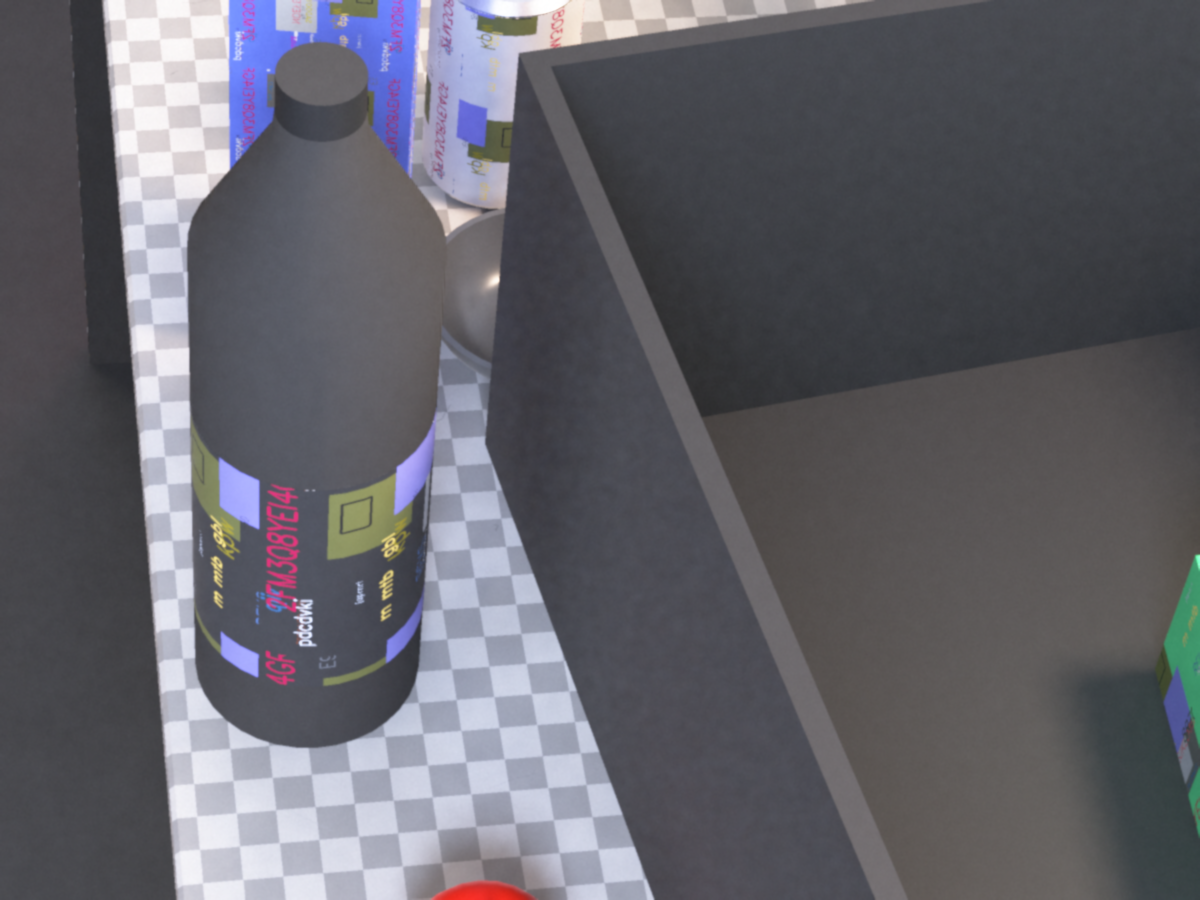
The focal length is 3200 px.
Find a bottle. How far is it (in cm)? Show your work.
Position in the image: (312, 415)
Endpoints: (190, 395), (437, 395)
Apparent size = 437 - 190 = 247 px
Real size ≈ 8.6 cm
Depth = focal length * real size / apparent size = 3200 * 8.6 / 247 = 111.4 cm
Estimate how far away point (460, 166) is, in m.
1.412
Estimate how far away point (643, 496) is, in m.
1.117
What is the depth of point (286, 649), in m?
1.186
